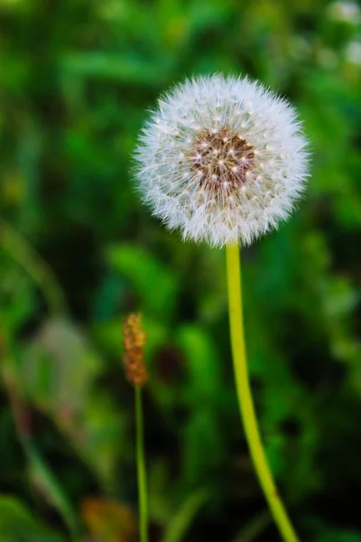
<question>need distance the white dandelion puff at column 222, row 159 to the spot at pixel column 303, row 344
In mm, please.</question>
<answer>around 171 mm</answer>
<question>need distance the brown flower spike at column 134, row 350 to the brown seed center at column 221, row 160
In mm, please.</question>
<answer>around 56 mm</answer>
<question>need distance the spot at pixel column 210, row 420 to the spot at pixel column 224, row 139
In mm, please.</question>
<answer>around 156 mm</answer>
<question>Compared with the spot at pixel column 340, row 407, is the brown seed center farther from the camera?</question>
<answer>no</answer>
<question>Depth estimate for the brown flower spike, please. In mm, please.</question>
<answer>around 300 mm</answer>
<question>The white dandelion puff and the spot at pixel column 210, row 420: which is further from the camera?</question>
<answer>the spot at pixel column 210, row 420</answer>
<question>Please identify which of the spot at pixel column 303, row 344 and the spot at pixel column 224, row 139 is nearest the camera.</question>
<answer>the spot at pixel column 224, row 139</answer>
